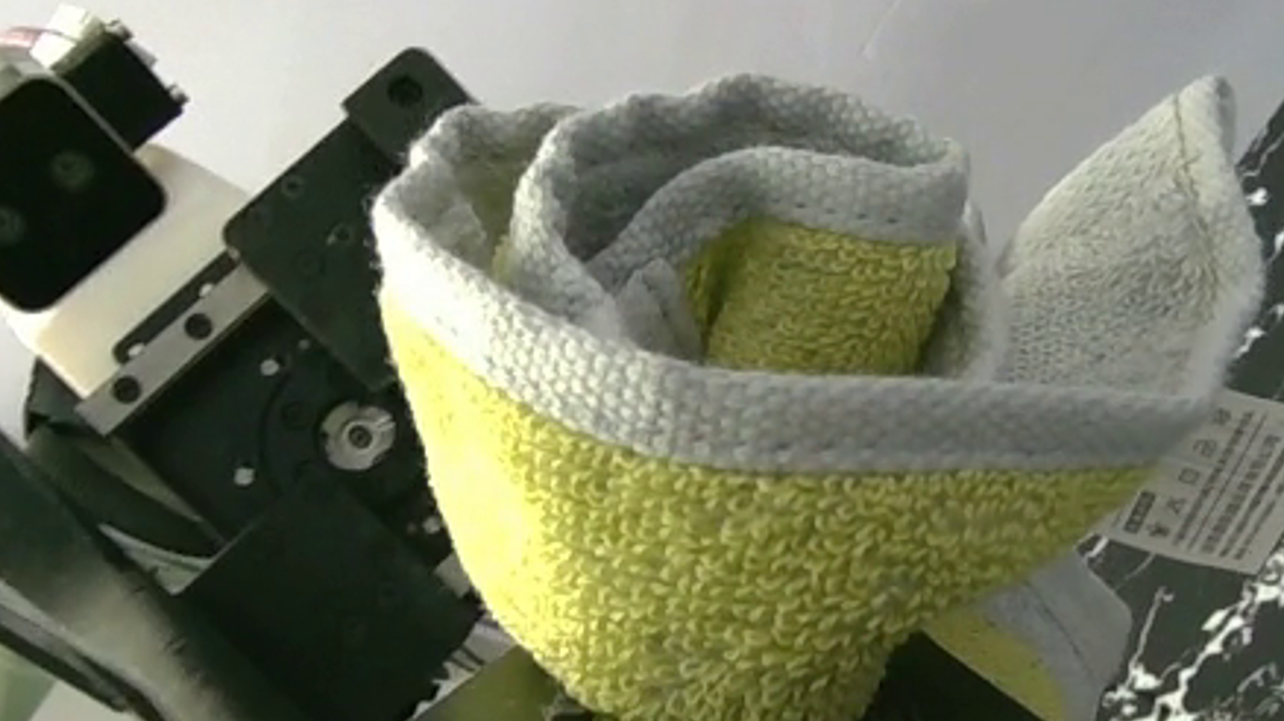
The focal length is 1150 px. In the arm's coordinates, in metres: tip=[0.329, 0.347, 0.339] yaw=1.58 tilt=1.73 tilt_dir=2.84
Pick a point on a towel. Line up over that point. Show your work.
Towel: pixel (754, 429)
Spot straight below the gripper: right of the picture
Gap right in the picture ≈ 0.047 m (measured parallel to the ground, though from here the point appears left of the landing spot)
Gap up in the picture ≈ -0.052 m
Picture right, in the arm's axes = (cos(yaw), sin(yaw)) = (cos(1.58), sin(1.58)) = (-0.009, 1.000)
Picture up, in the arm's axes = (-sin(yaw), cos(yaw)) = (-1.000, -0.009)
Move = gap right * picture right + gap up * picture up = 0.047 * (-0.009, 1.000) + (-0.052) * (-1.000, -0.009) = (0.052, 0.047) m
Target = tip + move = (0.329, 0.347) + (0.052, 0.047) = (0.381, 0.394) m
Length of the move = sqrt(0.052^2 + 0.047^2) = 0.070 m
Lined up before the move (within 0.02 m)? 0.070 >= 0.02, so no
